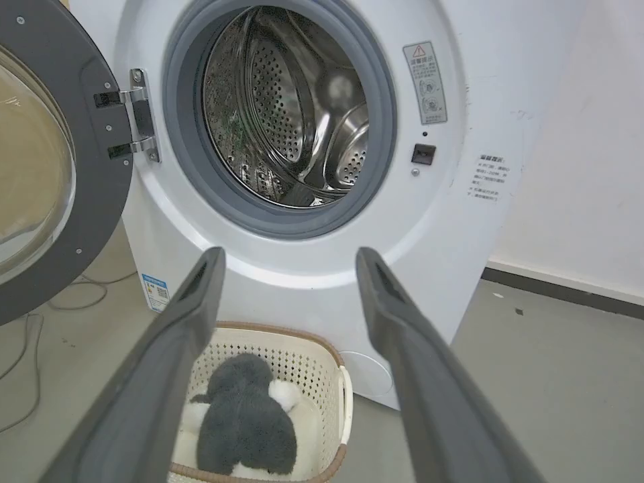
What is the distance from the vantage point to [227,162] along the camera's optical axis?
58.6 centimetres

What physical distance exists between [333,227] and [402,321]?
391 mm

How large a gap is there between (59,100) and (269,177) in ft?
1.616

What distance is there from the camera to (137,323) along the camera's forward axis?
0.739m

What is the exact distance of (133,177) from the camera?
0.532m

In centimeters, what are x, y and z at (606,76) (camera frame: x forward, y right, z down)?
(69.0, 56.6, -32.9)

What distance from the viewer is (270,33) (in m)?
0.722

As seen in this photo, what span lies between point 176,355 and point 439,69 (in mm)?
363

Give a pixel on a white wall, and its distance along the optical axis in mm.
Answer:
[614,133], 730 mm

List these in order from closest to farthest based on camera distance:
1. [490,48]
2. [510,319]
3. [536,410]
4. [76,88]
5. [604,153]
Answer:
[490,48]
[76,88]
[536,410]
[604,153]
[510,319]

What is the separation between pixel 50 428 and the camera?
1.716 feet

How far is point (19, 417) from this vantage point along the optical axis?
0.529m

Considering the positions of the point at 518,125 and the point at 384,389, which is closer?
the point at 518,125

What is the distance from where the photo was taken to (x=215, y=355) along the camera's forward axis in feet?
1.942

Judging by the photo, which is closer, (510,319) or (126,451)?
(126,451)

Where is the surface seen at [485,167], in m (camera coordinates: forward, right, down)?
(0.353, 0.165, -0.076)

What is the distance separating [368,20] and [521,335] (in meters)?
0.779

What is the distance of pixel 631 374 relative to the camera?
75.0cm
